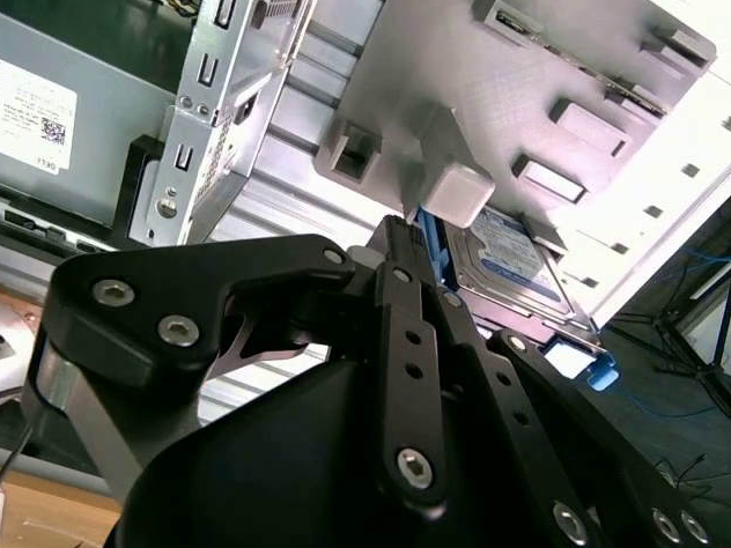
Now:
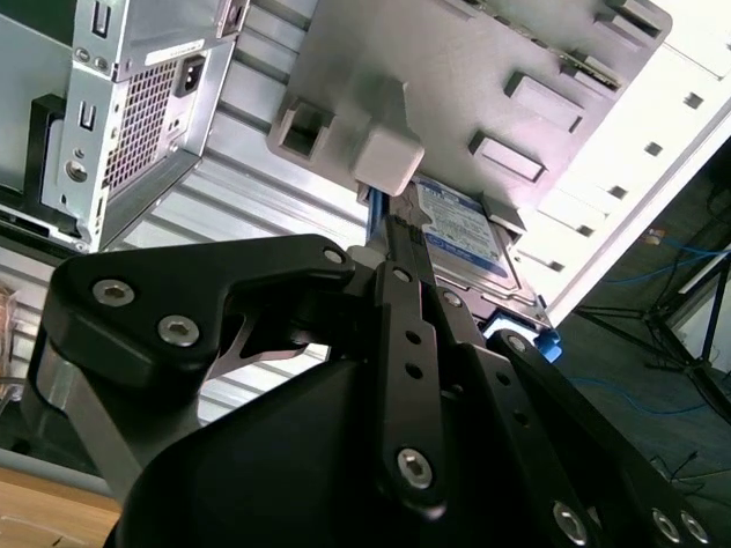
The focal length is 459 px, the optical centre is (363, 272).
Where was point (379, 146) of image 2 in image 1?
[453, 182]
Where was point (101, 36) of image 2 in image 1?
[206, 85]
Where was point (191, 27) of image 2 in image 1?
[266, 64]
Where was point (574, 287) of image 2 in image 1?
[607, 302]
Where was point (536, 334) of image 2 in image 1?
[593, 359]
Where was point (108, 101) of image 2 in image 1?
[205, 144]
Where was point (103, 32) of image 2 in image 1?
[208, 82]
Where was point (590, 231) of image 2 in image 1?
[625, 249]
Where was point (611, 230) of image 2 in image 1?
[646, 248]
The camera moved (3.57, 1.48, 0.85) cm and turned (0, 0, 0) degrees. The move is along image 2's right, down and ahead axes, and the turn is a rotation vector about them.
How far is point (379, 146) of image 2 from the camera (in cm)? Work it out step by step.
Same point in image 1: (453, 182)
Lens distortion: small
Corrected for the turn = (453, 182) rotated by (0, 0, 0) degrees = (453, 182)
Parallax in x = 453 - 379 = 74 px
Pixels from centre = 453 - 363 = 90 px
Depth = (focal length · move right - pixels from centre · move ahead) / parallax = (459 · 3.57 - 90 · 0.85) / 74 = (1638.63 - 76.5) / 74 = 1562.13 / 74 = 21.1 cm
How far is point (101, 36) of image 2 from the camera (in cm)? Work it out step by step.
Same point in image 1: (206, 85)
Lens distortion: small
Corrected for the turn = (206, 85) rotated by (0, 0, 0) degrees = (206, 85)
Parallax in x = 206 - 101 = 105 px
Pixels from centre = 206 - 363 = -157 px
Depth = (focal length · move right - pixels from centre · move ahead) / parallax = (459 · 3.57 - (-157) · 0.85) / 105 = (1638.63 - (-133.45)) / 105 = 1772.08 / 105 = 16.9 cm
